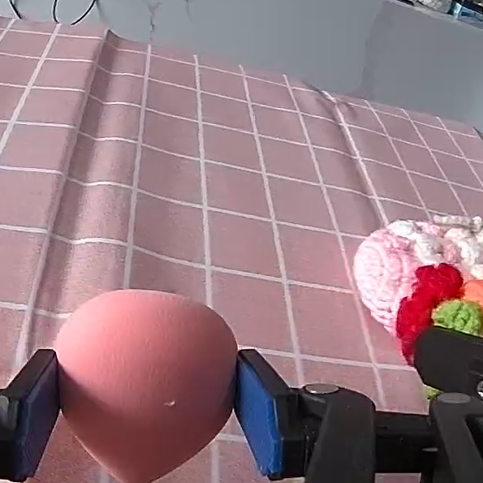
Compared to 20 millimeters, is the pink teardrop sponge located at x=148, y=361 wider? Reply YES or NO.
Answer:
YES
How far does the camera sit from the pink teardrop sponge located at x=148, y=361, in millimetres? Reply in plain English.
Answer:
133 millimeters.
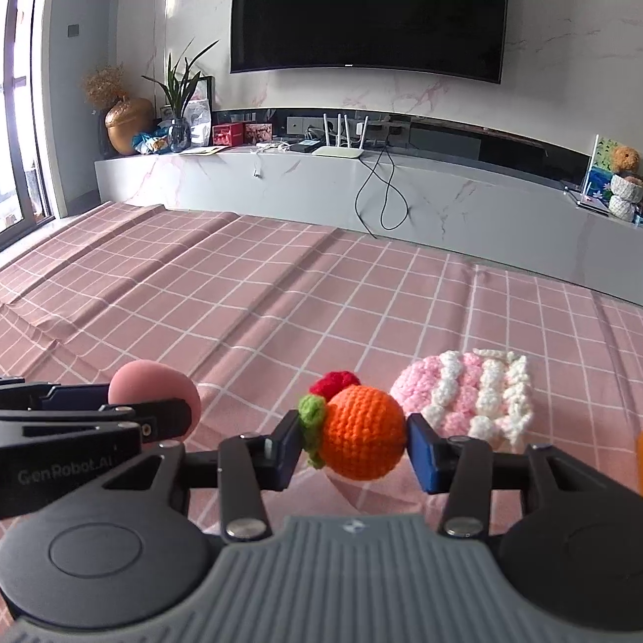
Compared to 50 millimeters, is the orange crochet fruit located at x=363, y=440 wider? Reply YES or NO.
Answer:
NO
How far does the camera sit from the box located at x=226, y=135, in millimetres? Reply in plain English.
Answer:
1579 millimeters.
